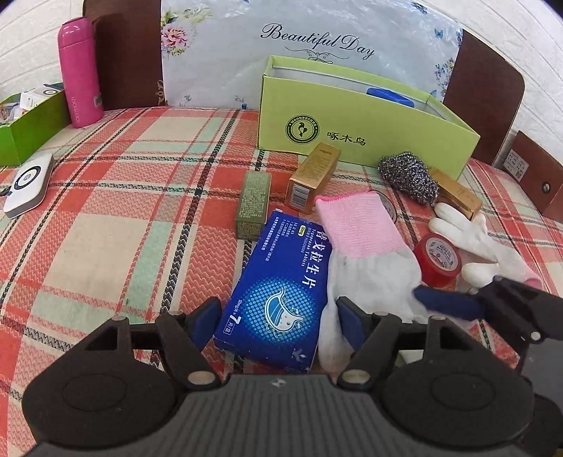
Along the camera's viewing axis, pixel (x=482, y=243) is 20.9 cm out.
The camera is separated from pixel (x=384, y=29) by 27.8 cm.
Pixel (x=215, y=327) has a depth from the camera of 12.3 cm.
